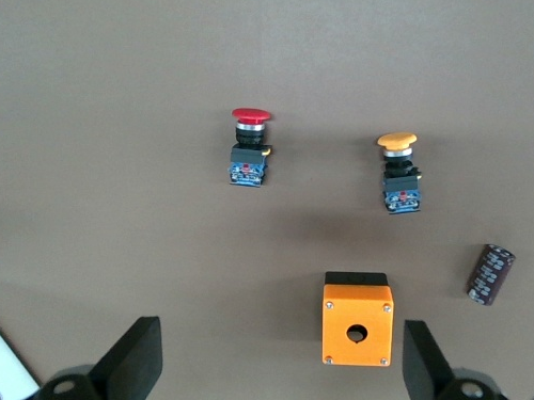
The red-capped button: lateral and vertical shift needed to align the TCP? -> 51 millimeters left / 93 millimeters up
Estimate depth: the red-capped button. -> around 410 millimeters
